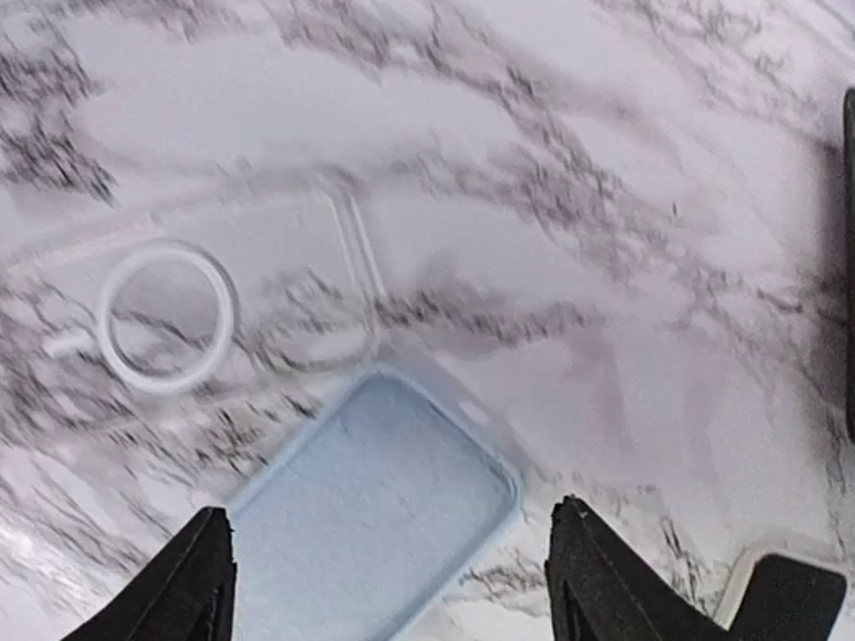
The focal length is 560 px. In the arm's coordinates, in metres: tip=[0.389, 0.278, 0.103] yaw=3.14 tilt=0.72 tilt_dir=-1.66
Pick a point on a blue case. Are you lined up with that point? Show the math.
Blue case: at (387, 496)
Where the gripper would land, going straight down: (368, 472)
Offset right in the image ~ 0.006 m
Offset up in the image ~ -0.009 m
Image right, in the arm's axes = (cos(yaw), sin(yaw)) = (cos(3.14), sin(3.14)) = (-1.000, 0.002)
Image up, in the arm's axes = (-sin(yaw), cos(yaw)) = (-0.002, -1.000)
Move = offset right * image right + offset up * image up = 0.006 * (-1.000, 0.002) + (-0.009) * (-0.002, -1.000) = (-0.006, 0.009) m
New position = tip + move = (0.389, 0.278) + (-0.006, 0.009) = (0.383, 0.287) m
Distance to move = sqrt((-0.006)**2 + 0.009**2) = 0.011 m
Lined up (within 0.02 m)? 0.011 < 0.02, so yes
